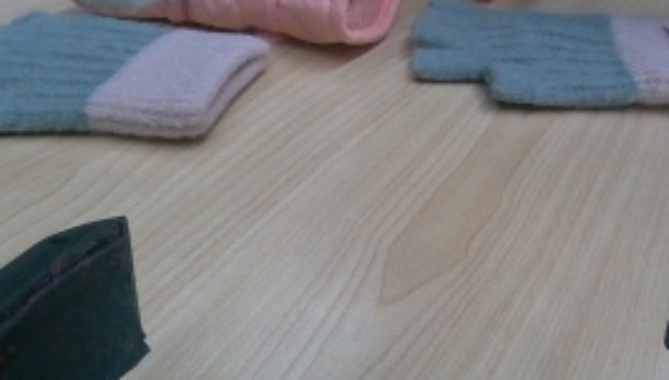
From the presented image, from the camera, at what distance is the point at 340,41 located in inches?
10.68

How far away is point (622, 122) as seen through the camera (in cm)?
23.8

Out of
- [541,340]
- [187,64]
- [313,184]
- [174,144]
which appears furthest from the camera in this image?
[187,64]

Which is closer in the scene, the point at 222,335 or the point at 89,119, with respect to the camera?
the point at 222,335

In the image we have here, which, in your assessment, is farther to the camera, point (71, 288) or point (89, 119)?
point (89, 119)

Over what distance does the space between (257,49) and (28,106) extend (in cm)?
10.2

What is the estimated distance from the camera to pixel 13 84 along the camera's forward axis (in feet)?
0.812

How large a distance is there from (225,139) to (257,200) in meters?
0.044

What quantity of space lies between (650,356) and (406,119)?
0.134 metres

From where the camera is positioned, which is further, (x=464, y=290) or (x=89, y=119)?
(x=89, y=119)

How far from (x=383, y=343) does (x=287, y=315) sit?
0.094 ft

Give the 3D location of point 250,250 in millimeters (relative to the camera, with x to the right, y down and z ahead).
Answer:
(-27, 20, 176)

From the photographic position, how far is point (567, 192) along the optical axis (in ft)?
0.652

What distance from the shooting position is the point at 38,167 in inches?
8.38

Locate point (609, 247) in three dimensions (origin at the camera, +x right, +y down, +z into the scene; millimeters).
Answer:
(91, 19, 176)

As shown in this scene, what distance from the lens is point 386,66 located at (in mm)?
280

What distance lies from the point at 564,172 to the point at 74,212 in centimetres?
18.2

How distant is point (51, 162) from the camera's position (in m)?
0.216

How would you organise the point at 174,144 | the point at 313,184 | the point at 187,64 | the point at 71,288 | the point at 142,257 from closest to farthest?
the point at 71,288 → the point at 142,257 → the point at 313,184 → the point at 174,144 → the point at 187,64

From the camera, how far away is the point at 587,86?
0.802 ft

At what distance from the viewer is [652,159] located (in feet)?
0.705

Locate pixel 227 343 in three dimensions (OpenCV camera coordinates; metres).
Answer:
(-0.029, 0.042, 0.148)

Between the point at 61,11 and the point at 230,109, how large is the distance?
16.7 cm
